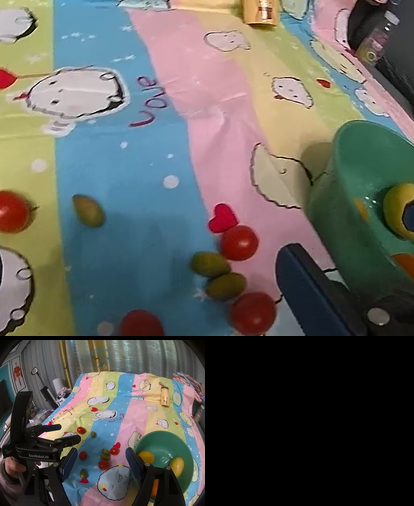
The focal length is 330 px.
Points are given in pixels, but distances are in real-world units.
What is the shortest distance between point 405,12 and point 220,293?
87.8 centimetres

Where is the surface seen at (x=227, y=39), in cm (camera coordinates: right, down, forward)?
(3.8, -20.7, 50.4)

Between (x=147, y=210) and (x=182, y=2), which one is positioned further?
(x=182, y=2)

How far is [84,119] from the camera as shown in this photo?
26.8 centimetres

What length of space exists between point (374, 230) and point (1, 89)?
0.427 m

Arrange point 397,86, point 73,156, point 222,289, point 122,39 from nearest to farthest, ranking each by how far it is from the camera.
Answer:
point 222,289
point 73,156
point 122,39
point 397,86

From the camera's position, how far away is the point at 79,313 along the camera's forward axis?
190mm

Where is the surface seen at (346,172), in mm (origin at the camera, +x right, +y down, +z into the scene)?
(157, 6, 345)

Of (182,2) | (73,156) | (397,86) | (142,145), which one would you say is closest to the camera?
(73,156)

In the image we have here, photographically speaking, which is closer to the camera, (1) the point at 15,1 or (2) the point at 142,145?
(2) the point at 142,145

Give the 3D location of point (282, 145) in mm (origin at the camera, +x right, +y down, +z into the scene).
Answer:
(85, -24, 364)

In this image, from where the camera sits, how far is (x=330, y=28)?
2.463 ft

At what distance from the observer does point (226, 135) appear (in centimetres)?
31.1

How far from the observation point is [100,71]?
0.340 metres

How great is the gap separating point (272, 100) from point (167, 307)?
30.2 centimetres

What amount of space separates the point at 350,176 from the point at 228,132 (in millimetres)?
155

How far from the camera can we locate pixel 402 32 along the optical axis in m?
0.698

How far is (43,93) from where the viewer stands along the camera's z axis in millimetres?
285

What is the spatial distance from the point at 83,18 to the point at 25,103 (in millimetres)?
232

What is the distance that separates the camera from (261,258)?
25.1 cm

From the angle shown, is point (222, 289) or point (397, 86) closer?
point (222, 289)

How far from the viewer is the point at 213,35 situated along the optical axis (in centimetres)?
50.3

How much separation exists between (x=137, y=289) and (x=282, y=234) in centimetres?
12.2
